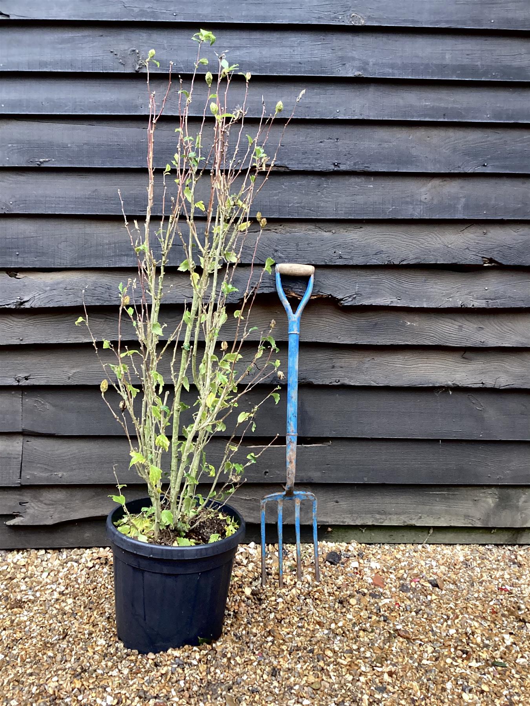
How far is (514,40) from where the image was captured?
219 cm

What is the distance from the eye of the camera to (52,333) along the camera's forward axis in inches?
85.5

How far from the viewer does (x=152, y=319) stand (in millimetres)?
1662

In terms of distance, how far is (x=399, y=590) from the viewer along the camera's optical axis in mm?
2061

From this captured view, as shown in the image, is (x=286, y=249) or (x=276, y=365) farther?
(x=286, y=249)

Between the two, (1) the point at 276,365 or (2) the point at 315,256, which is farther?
(2) the point at 315,256

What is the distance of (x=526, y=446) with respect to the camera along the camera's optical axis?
92.9 inches

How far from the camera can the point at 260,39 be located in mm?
2143

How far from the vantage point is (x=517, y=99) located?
2.22m

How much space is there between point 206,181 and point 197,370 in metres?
0.84

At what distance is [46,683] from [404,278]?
6.62ft

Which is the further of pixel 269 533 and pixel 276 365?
pixel 269 533

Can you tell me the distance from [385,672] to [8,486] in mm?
1727

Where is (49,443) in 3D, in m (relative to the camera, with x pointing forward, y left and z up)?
(2.23, 0.97, -0.41)

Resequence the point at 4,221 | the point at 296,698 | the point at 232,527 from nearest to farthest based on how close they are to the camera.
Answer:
the point at 296,698
the point at 232,527
the point at 4,221

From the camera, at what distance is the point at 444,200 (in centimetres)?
223

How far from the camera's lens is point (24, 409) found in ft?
7.23

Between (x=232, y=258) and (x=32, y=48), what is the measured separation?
4.42 feet

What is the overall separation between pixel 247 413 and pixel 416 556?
1161 millimetres

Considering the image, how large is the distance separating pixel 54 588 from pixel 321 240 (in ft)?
6.09

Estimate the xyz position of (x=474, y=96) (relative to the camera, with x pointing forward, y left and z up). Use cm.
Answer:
(221, -94, 115)

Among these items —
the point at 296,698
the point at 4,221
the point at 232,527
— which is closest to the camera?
the point at 296,698

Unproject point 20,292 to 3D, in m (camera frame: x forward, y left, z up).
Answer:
(2.15, 1.06, 0.26)
